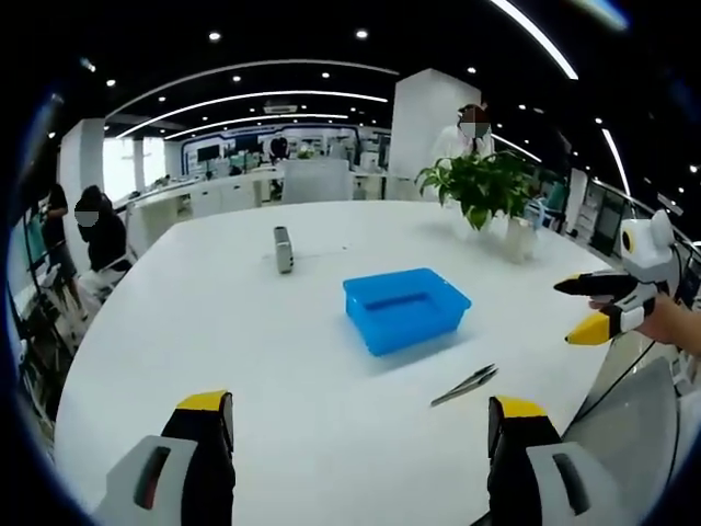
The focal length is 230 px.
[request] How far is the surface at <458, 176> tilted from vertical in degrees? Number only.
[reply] 12
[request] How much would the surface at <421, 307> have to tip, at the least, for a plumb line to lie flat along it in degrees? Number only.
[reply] 89
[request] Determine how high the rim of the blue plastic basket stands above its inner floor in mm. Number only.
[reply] 49
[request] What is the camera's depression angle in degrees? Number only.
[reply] 27
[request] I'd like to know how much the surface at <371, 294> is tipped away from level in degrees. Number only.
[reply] 80
